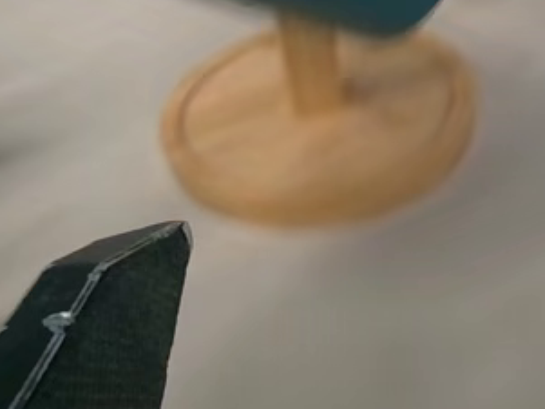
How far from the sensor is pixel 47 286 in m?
0.077

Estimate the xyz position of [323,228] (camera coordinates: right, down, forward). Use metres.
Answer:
(0.018, 0.008, 0.241)

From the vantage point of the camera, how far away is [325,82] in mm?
259

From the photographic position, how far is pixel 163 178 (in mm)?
279

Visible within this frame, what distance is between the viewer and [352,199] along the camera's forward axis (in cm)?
23.7

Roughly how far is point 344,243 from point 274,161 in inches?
1.69

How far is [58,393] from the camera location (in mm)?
67

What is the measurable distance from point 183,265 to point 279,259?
134 mm

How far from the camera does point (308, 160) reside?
252mm

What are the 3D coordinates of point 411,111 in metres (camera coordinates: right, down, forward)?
(0.051, -0.034, 0.257)

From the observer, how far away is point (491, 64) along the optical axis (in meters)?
0.286

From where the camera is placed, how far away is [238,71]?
1.006ft

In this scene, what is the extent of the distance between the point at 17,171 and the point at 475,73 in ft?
0.616

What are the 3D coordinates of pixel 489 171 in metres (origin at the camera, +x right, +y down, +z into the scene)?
(0.075, -0.012, 0.240)

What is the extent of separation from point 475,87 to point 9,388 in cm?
23.8

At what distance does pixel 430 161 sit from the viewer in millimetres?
239
